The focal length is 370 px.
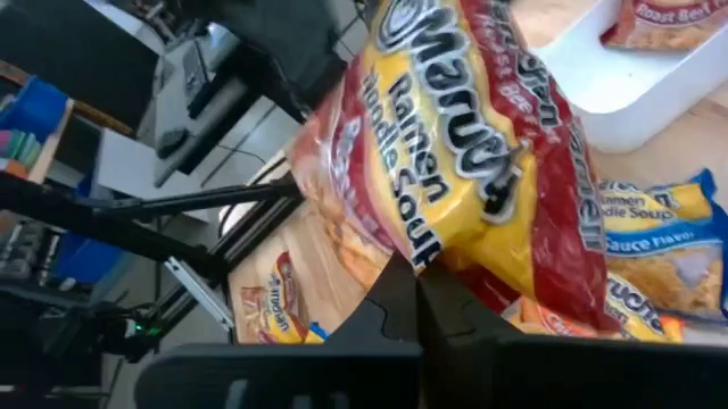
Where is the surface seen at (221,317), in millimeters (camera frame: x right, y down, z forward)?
(-243, 182, 606)

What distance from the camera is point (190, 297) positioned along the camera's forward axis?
67.7 centimetres

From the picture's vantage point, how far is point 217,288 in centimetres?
67.3

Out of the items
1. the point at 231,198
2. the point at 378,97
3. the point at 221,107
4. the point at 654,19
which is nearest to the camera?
the point at 378,97

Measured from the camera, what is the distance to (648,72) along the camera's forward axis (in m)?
0.350

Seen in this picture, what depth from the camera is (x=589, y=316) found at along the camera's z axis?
0.325 feet

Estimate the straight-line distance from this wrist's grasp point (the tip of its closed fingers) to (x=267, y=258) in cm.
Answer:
55.1

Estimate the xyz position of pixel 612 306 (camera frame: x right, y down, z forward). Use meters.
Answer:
(0.171, 0.070, 0.257)

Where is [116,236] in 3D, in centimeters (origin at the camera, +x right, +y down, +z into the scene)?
(-38.0, 4.5, 55.1)

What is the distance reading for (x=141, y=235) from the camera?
573mm

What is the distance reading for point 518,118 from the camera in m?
0.097

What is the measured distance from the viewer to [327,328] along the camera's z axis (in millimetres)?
483

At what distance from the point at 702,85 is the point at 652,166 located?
0.074m

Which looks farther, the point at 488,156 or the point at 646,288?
the point at 646,288

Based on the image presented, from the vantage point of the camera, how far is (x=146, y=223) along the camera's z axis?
600 mm

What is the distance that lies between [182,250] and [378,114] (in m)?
0.615

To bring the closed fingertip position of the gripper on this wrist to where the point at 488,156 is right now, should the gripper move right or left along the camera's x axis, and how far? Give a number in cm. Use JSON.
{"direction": "right", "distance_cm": 1.9}

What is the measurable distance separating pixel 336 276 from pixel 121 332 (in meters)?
0.495

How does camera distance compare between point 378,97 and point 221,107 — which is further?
point 221,107

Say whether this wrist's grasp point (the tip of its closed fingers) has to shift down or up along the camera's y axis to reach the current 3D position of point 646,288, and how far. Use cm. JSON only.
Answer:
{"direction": "down", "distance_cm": 4.2}

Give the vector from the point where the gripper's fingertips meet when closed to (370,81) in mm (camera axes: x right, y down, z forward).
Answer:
(-10, -59, 8)

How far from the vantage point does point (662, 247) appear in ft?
0.886

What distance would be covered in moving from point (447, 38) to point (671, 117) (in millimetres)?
325

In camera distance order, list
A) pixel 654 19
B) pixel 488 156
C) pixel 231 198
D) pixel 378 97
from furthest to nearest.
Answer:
pixel 231 198
pixel 654 19
pixel 378 97
pixel 488 156

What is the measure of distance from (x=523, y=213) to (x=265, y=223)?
0.599 m
